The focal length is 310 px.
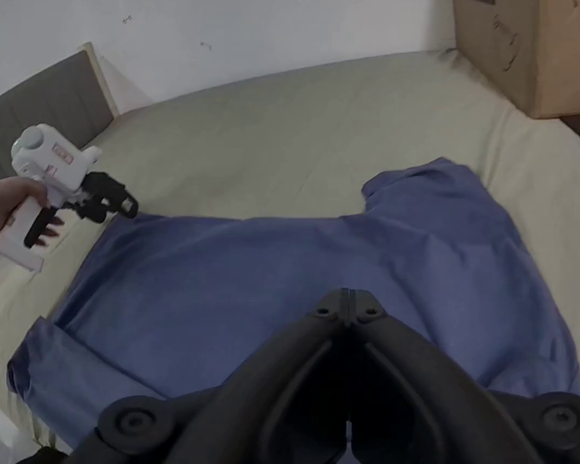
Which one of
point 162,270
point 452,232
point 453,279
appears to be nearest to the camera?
point 453,279

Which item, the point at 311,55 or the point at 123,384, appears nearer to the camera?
the point at 123,384

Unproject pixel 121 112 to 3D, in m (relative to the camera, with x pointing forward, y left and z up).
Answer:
(1.299, 0.839, 0.524)

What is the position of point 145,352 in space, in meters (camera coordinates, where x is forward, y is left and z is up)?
(0.319, 0.165, -0.141)

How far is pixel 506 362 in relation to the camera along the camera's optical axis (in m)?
0.198

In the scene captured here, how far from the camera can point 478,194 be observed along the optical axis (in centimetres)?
31.9

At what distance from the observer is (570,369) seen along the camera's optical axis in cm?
16.8

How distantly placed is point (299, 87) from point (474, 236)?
698 mm

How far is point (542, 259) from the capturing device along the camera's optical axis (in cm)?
25.0

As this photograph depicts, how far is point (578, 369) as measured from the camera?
6.53 inches

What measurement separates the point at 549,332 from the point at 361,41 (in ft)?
3.386

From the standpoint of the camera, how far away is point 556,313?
205 millimetres

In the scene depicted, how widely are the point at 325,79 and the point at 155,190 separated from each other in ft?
1.872

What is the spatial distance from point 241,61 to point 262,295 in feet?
3.275

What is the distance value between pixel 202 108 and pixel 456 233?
2.831 ft

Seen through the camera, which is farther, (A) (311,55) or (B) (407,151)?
(A) (311,55)

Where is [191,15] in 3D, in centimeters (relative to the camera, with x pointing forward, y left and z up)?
(93.4, 41.0, 77.5)

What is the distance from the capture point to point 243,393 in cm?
6.5

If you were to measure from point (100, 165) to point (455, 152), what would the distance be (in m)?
0.905

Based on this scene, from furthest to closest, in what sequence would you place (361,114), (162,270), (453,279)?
1. (361,114)
2. (162,270)
3. (453,279)

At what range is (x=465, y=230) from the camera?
0.298 metres

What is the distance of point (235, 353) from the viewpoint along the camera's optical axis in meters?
0.294

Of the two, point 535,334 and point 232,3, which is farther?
point 232,3
